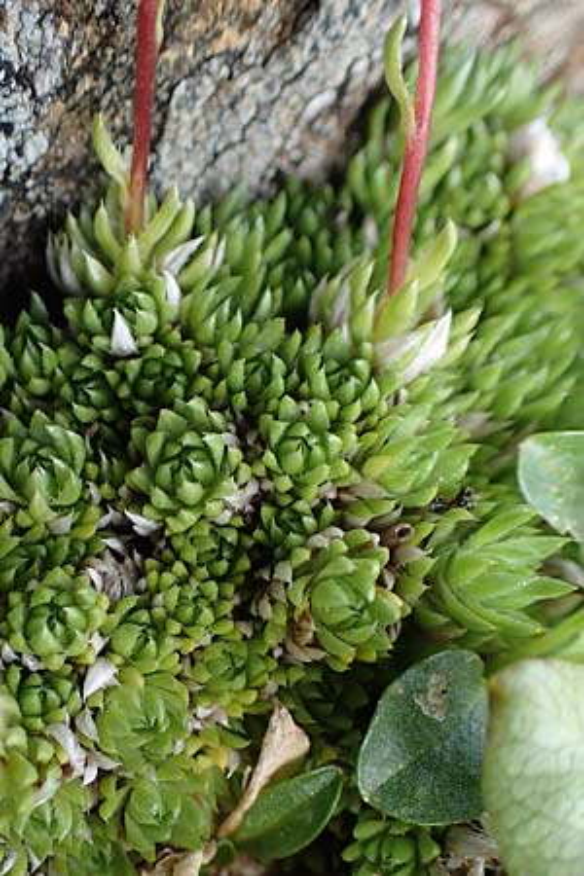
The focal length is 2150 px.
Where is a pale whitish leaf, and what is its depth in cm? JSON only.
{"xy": [269, 762], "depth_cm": 16.2}
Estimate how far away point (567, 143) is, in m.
0.18
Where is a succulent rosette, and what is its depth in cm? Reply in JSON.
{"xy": [143, 719], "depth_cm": 15.4}
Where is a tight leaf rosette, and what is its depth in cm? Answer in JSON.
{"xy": [341, 600], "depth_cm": 15.5}
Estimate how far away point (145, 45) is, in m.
0.16
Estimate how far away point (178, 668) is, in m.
0.16
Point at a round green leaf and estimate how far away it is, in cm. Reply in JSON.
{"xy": [429, 742], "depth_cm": 15.6}
